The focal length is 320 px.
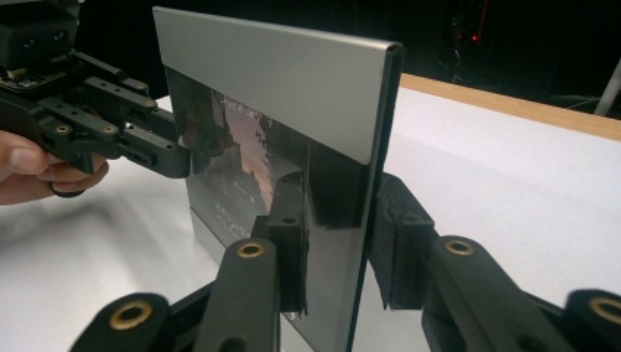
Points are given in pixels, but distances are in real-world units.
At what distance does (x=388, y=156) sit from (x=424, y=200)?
0.225ft

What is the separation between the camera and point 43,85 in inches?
7.92

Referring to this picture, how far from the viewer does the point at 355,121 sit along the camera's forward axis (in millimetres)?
75

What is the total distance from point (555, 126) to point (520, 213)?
0.16 meters

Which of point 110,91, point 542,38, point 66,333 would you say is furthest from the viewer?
point 542,38

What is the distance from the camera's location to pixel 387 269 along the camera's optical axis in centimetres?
7.8

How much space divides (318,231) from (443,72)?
162.0 cm

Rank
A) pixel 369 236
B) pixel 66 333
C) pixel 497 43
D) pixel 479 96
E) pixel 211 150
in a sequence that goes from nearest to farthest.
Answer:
pixel 369 236, pixel 211 150, pixel 66 333, pixel 479 96, pixel 497 43

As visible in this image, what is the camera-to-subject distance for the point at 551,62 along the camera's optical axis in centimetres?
118.8

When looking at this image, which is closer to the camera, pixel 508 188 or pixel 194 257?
pixel 194 257

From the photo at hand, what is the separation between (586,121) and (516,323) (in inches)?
16.80

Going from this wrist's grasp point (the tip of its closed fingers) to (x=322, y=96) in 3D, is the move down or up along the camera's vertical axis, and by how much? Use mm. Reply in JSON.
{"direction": "up", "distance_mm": 26}

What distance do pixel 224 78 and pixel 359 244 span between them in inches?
3.17

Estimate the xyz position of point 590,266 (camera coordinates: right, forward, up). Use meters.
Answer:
(0.176, 0.198, -0.057)

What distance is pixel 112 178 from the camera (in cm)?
32.3

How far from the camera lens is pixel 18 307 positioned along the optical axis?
21.0cm

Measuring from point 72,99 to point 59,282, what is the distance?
0.13 m

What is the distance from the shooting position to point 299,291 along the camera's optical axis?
0.251 feet

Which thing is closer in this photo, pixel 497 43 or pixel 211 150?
pixel 211 150

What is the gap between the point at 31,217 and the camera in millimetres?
282

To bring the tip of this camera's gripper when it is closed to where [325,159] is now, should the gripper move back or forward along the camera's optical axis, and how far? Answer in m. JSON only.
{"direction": "back", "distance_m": 0.027}

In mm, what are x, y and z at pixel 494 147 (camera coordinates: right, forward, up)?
(180, 309, 28)

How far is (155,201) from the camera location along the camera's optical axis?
0.941 feet

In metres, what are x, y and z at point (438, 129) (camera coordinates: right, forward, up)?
(0.140, 0.345, 0.050)

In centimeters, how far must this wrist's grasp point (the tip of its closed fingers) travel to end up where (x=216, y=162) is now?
8.5

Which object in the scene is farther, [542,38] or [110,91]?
[542,38]

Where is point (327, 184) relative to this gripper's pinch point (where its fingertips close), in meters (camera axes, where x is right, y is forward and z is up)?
(-0.004, -0.024, 0.004)
